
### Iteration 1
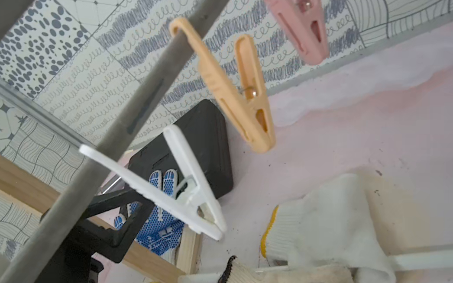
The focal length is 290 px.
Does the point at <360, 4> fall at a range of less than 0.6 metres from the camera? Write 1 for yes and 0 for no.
1

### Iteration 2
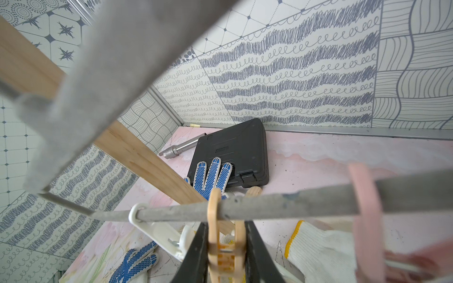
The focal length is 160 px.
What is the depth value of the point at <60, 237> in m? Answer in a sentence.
I'd say 0.587 metres.
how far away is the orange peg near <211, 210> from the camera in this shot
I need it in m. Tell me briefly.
Roughly 0.072 metres from the viewpoint.
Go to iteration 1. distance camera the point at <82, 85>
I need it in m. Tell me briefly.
0.707 metres.
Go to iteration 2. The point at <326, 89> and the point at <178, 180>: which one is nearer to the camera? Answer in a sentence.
It looks like the point at <178, 180> is nearer.
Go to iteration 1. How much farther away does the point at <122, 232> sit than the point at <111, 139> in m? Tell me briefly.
0.094 metres more distance.
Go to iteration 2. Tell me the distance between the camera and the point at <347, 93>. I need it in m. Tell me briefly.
Estimated at 0.344 metres.
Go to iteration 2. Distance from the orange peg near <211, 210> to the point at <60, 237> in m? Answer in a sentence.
They're about 0.852 metres apart.
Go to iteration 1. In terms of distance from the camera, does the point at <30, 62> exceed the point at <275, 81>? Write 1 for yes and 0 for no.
1
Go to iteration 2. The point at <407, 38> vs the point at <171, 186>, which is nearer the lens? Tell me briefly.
Looks like the point at <171, 186>.
